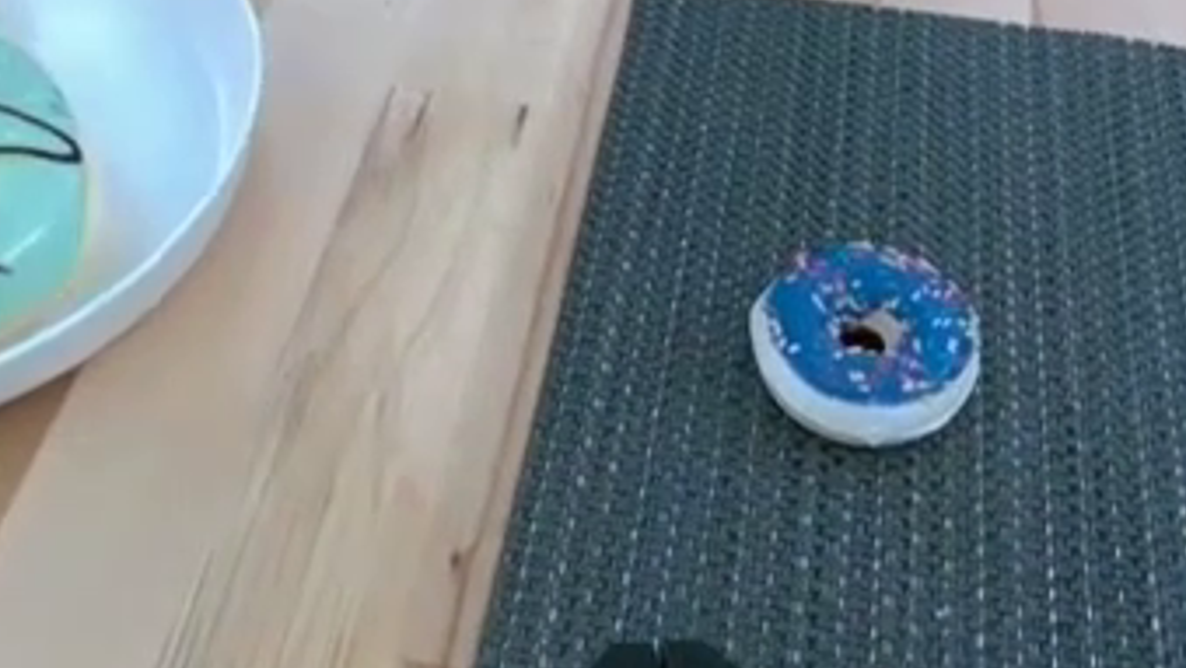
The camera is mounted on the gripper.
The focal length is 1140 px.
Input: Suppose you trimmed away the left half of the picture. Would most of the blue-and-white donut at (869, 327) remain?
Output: yes
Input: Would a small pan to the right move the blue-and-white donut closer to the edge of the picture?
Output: no
